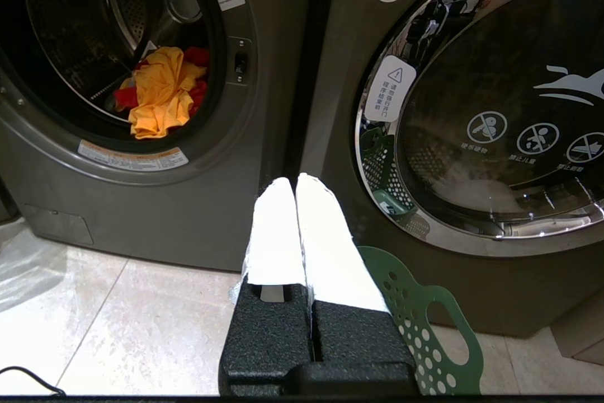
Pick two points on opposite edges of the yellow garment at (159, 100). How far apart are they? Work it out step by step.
Actual size ≈ 20.1 cm
Edges: (147, 137), (177, 48)
Apparent size = sqrt((177 - 147)^2 + (137 - 48)^2) = 94 px
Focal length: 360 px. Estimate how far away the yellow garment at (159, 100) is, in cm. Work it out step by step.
Distance = focal length * actual size / apparent size = 360 * 20.1 / 94 = 77.0 cm
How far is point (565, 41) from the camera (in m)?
0.453
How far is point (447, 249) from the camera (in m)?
0.696
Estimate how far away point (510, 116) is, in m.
0.524
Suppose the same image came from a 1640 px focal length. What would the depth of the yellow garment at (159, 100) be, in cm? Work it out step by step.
Distance = focal length * actual size / apparent size = 1640 * 20.1 / 94 = 350.7 cm
